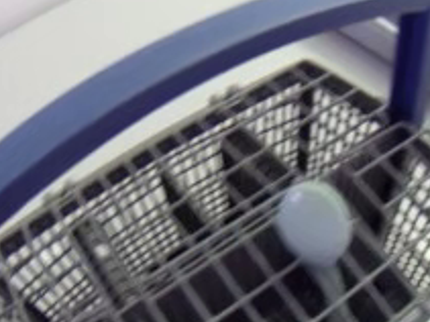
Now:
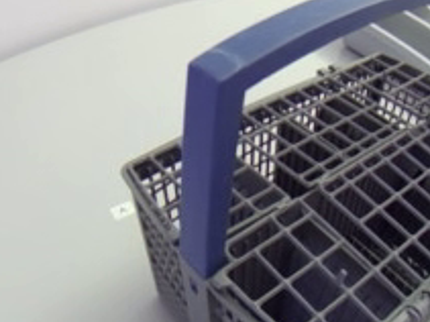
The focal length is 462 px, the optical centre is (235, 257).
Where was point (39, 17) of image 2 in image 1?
out of view
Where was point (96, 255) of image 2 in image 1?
hidden
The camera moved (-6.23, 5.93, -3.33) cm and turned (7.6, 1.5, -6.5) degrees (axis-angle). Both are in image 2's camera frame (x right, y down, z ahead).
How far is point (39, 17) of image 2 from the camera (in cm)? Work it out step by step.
In image 1: out of view, so can't triangulate
Depth by eye ≈ 54.7 cm
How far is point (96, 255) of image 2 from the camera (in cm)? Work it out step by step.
In image 1: hidden, so can't triangulate
Depth by eye ≈ 34.4 cm
